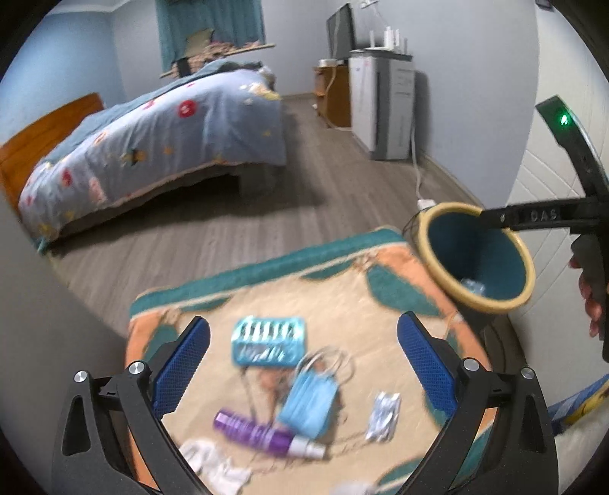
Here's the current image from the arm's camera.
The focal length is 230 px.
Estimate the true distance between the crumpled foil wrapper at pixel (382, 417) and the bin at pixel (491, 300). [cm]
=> 22.2 centimeters
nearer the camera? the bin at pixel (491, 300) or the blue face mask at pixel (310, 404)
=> the blue face mask
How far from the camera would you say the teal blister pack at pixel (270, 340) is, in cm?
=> 28.7 centimeters
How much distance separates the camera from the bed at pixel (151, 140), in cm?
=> 70.7 centimeters
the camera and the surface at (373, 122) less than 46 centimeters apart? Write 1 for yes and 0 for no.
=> 0
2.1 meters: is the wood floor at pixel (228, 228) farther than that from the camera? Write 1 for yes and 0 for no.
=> 0
